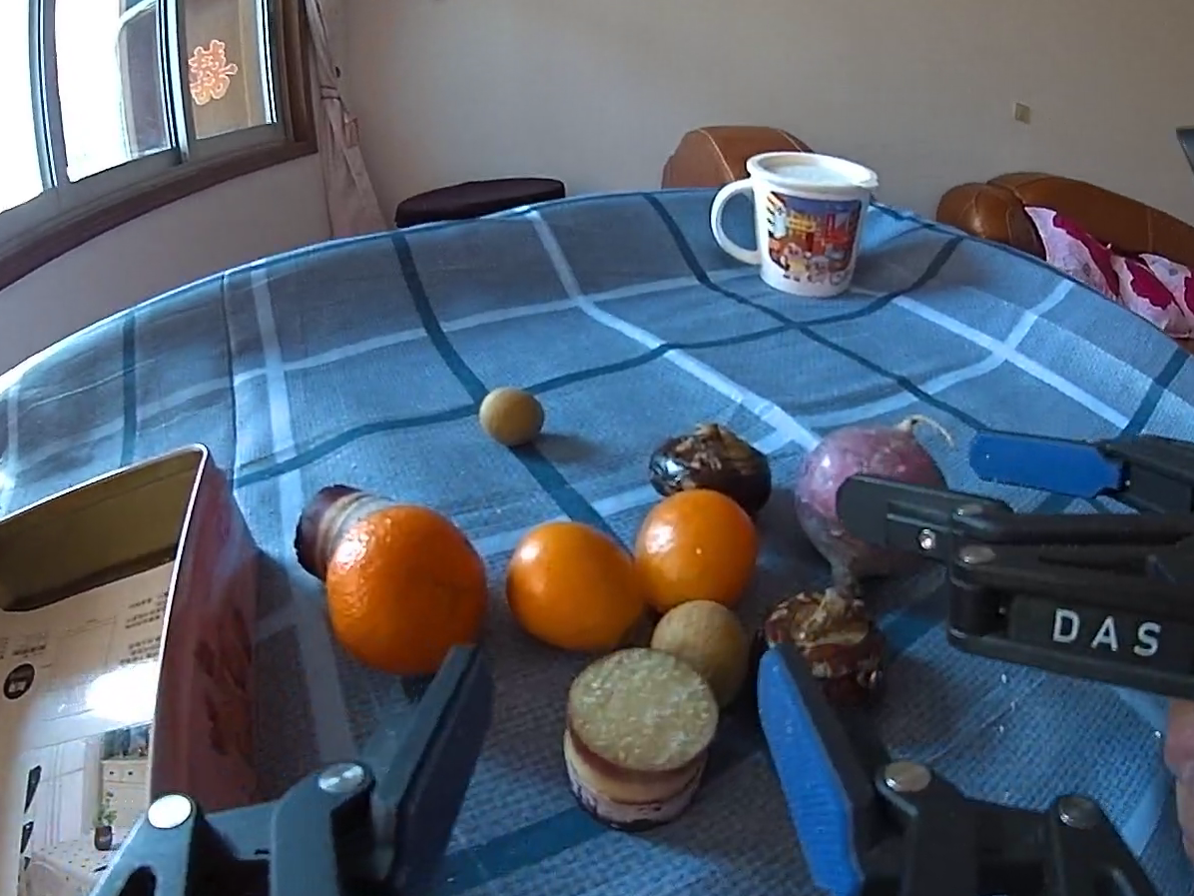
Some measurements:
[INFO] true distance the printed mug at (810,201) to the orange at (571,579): 0.344 m
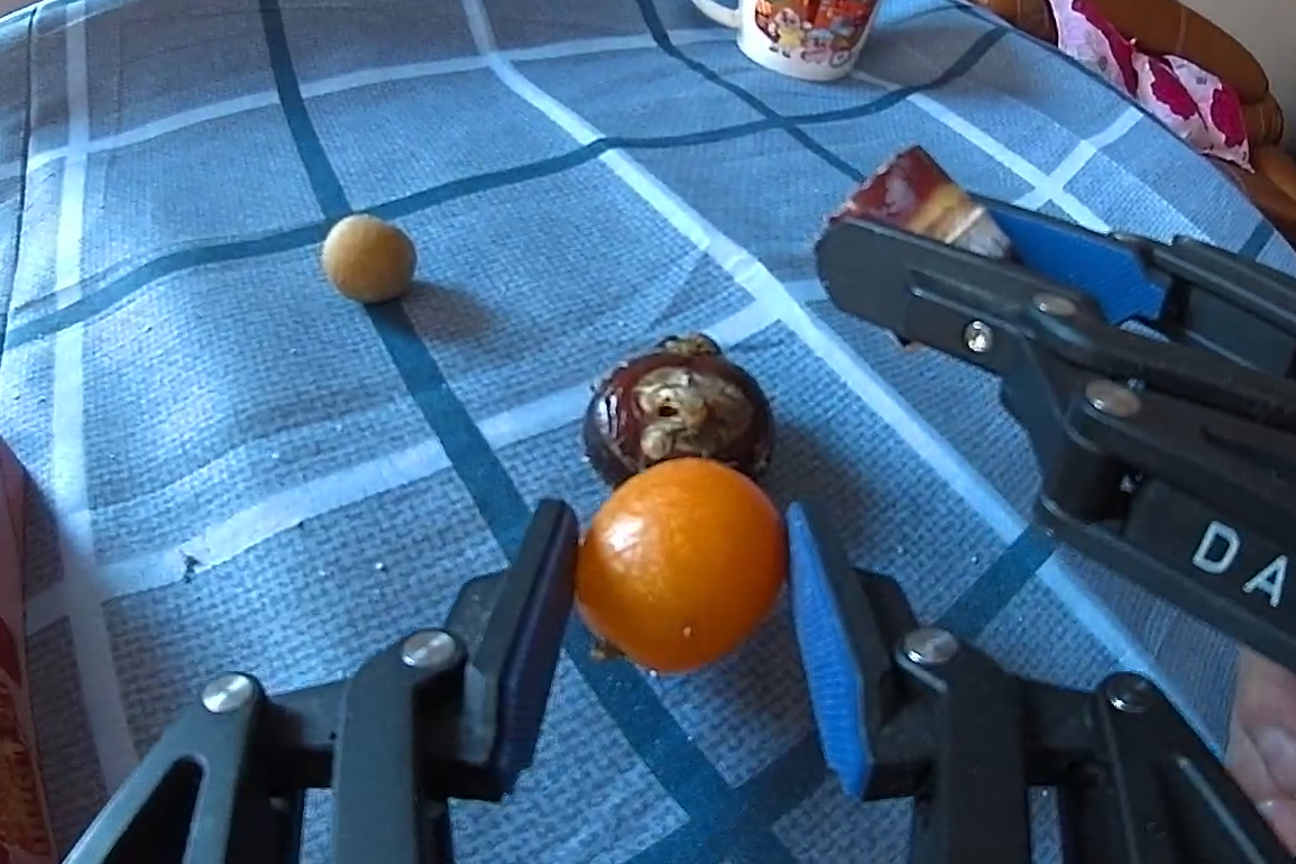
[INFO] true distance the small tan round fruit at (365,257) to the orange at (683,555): 0.126 m
